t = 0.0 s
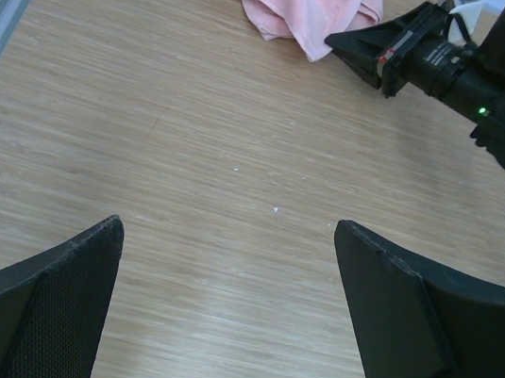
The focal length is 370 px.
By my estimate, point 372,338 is 116 millimeters from the camera.
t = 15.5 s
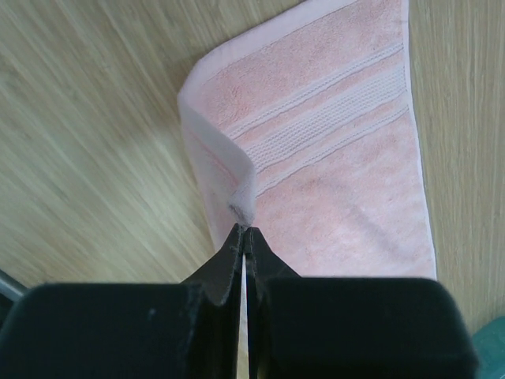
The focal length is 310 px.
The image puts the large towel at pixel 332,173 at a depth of 328 millimeters.
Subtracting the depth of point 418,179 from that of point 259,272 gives -294 millimeters.
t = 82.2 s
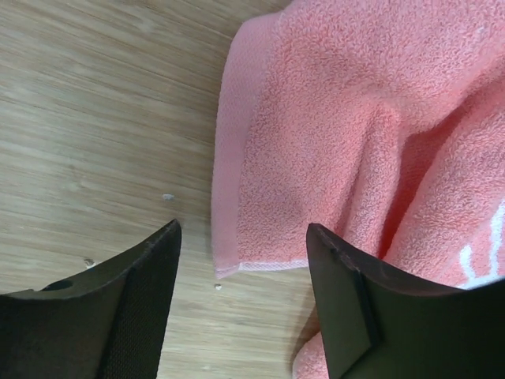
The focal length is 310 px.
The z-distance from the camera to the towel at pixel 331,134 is 148 millimeters.
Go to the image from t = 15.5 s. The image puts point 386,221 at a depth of 394 millimeters.
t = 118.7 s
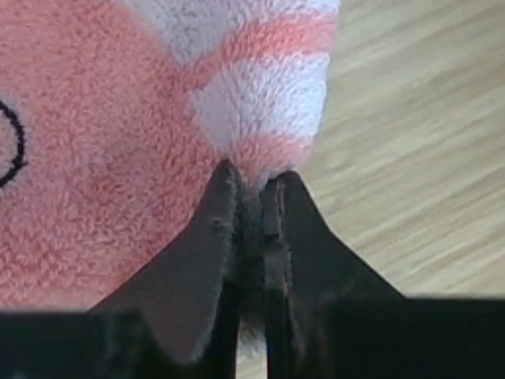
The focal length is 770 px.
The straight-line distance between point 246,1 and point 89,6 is 35 millimeters.
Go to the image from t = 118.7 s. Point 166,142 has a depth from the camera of 165 millimeters.
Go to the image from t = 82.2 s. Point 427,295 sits 56 millimeters from the camera.
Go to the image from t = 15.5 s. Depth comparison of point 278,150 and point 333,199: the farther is point 333,199.
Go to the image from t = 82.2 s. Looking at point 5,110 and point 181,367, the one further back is point 181,367.
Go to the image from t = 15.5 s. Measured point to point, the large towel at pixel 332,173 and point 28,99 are 269 millimeters apart.
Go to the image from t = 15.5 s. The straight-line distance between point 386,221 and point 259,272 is 352 millimeters.
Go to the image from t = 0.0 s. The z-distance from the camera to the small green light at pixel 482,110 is 371 millimeters.
